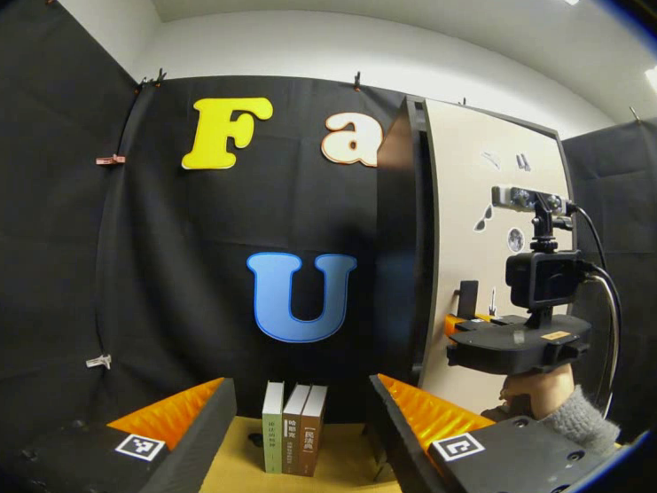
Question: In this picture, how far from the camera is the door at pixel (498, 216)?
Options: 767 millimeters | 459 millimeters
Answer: 459 millimeters

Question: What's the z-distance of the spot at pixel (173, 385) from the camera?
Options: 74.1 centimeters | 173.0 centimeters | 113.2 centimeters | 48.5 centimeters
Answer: 74.1 centimeters

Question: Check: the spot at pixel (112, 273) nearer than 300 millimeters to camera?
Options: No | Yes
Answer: No

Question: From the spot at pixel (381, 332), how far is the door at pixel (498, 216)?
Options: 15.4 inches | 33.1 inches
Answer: 15.4 inches

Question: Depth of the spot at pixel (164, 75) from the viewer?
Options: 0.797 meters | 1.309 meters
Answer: 0.797 meters

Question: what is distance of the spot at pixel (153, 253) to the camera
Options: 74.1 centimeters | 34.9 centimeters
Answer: 74.1 centimeters

